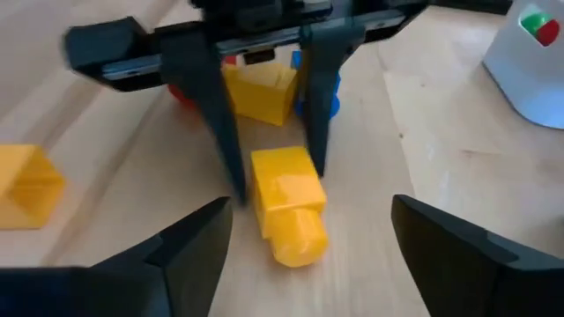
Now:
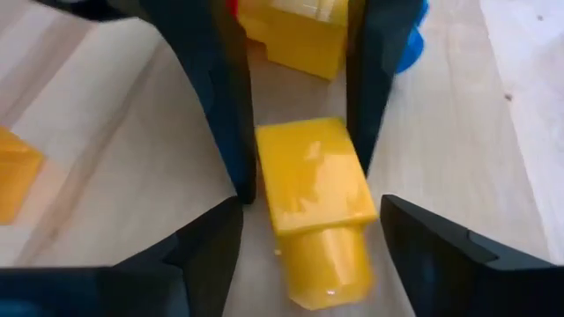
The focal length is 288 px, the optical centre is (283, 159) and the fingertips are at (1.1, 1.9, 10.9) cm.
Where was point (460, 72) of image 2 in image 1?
[369, 120]
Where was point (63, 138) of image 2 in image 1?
[81, 168]
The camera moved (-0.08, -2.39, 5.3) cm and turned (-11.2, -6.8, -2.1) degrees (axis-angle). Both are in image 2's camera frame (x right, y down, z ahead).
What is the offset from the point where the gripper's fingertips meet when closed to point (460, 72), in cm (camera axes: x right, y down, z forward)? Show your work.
Match in image 1: (369, 120)
Lens distortion: small
Corrected for the turn = (369, 120) rotated by (11.2, 6.8, 2.1) degrees = (416, 61)
Parallax in x = 416 - 460 = -44 px
Pixels from centre = 416 - 283 = 133 px
Depth = (focal length · move right - pixels from centre · move ahead) / parallax = (288 · (-0.08) - 133 · 5.3) / (-44) = (-23.04 - 704.9) / (-44) = -727.94 / (-44) = 16.5 cm
Right of the camera = (x - centre x) · depth / focal length = (460 - 283) · 16.5 / 288 = 10.1 cm
Down from the camera = (y - centre y) · depth / focal length = (72 - 159) · 16.5 / 288 = -5.0 cm
Offset = (right, down, depth) - fingertips = (10.1, -5.0, 16.5) - (1.1, 1.9, 10.9) = (9.0, -6.9, 5.6) cm
Between the fingers? no
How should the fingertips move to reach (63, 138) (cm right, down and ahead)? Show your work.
Match in image 1: (81, 168)
Lens distortion: small
Corrected for the turn = (81, 168) rotated by (11.2, 6.8, 2.1) degrees = (127, 106)
Parallax in x = 127 - 63 = 64 px
Pixels from centre = 127 - 283 = -156 px
Depth = (focal length · move right - pixels from centre · move ahead) / parallax = (288 · (-0.08) - (-156) · 5.3) / 64 = (-23.04 - (-826.8)) / 64 = 803.76 / 64 = 12.6 cm
Right of the camera = (x - centre x) · depth / focal length = (63 - 283) · 12.6 / 288 = -9.6 cm
Down from the camera = (y - centre y) · depth / focal length = (138 - 159) · 12.6 / 288 = -0.9 cm
Offset = (right, down, depth) - fingertips = (-9.6, -0.9, 12.6) - (1.1, 1.9, 10.9) = (-10.7, -2.8, 1.7) cm
Between the fingers? no
